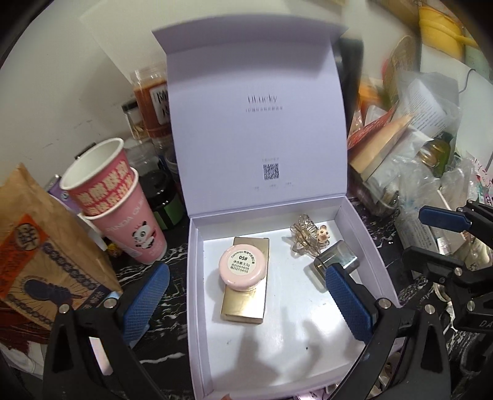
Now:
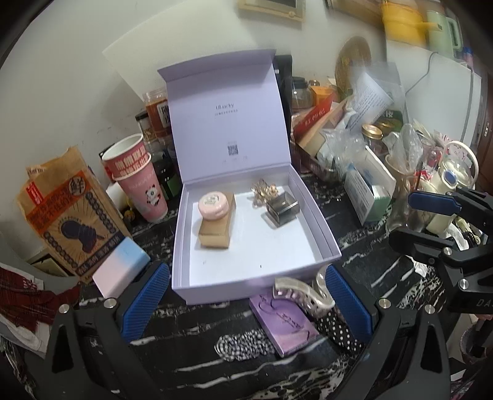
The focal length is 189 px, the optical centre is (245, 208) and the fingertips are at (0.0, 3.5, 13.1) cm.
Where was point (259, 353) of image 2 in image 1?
out of view
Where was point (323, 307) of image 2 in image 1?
out of view
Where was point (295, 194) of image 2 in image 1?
[349, 241]
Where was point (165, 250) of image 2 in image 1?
[168, 313]
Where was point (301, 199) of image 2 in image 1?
[358, 250]
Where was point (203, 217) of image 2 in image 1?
[229, 285]
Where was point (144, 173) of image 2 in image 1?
[127, 208]
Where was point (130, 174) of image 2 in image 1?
[104, 213]
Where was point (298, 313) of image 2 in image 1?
out of view
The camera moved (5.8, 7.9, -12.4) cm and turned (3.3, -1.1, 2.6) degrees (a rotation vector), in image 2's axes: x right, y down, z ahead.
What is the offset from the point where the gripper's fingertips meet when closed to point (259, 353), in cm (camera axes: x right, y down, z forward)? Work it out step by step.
In image 1: out of view, so can't triangulate
Estimated depth ≈ 18.0 cm
Right of the camera ≈ 1.7 cm
Down from the camera ≈ 17.6 cm
From the fingertips = (right, down, depth) - fingertips = (1.7, 17.6, 18.0) - (0.0, 3.5, 13.1) = (1.7, 14.1, 4.9) cm
Would the fingertips close on that exact spot? no
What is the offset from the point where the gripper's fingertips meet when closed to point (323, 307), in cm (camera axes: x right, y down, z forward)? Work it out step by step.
In image 1: out of view, so can't triangulate
Estimated depth ≈ 17.8 cm
Right of the camera ≈ 8.7 cm
Down from the camera ≈ 11.2 cm
From the fingertips = (right, down, depth) - fingertips = (8.7, 11.2, 17.8) - (0.0, 3.5, 13.1) = (8.7, 7.7, 4.7) cm
Would the fingertips close on that exact spot? no
